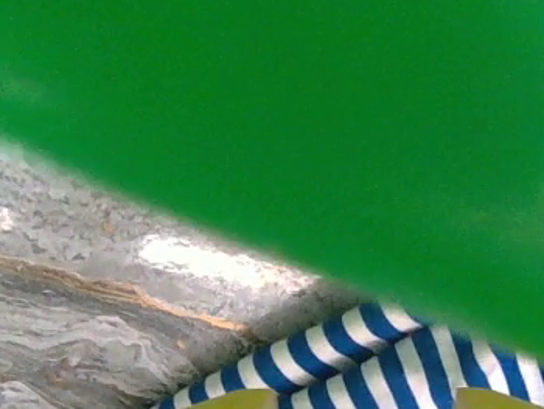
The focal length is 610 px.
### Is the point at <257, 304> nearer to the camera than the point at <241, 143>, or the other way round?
The point at <241, 143>.

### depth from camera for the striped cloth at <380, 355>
14.8 centimeters.

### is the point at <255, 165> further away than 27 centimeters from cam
No.

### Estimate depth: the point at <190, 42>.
11.1 centimeters.

